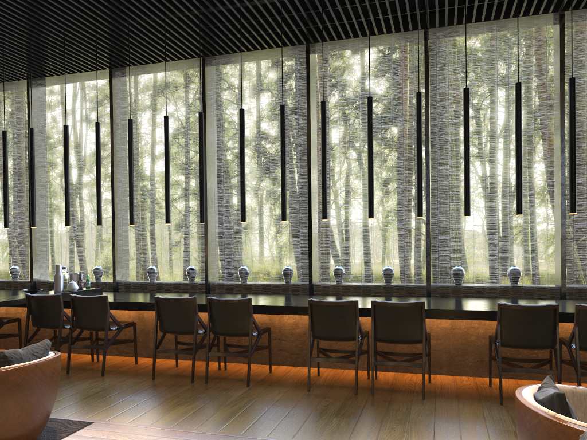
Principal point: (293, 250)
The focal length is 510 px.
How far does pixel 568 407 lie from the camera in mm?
2153

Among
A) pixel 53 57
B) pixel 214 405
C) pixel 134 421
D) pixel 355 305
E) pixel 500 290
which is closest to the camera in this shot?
pixel 134 421

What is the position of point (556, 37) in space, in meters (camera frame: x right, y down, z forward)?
(3.04, -2.46, 5.86)

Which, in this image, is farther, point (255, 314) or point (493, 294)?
point (493, 294)

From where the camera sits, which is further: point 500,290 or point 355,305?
point 500,290

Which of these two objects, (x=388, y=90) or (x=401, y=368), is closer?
(x=401, y=368)

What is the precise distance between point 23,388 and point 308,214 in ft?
13.8

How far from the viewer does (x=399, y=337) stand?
445 centimetres

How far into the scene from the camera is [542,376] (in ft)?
15.8

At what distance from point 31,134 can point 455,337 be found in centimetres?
563

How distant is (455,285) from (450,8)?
3339mm

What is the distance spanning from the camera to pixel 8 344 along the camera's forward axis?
259 inches

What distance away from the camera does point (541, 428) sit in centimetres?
216

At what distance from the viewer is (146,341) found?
600cm

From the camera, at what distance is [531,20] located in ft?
19.5

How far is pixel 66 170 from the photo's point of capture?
631 centimetres

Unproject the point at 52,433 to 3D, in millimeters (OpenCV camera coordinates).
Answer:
(-1708, 1304, 3595)

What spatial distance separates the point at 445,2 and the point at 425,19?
27.4 inches

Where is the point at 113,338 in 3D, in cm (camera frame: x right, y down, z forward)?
(-189, 93, 533)

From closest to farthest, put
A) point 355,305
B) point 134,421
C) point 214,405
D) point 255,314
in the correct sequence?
point 134,421 → point 214,405 → point 355,305 → point 255,314

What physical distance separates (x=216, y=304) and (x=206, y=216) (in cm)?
245

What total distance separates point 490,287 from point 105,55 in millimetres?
5964

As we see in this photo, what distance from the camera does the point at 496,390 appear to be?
4522 millimetres
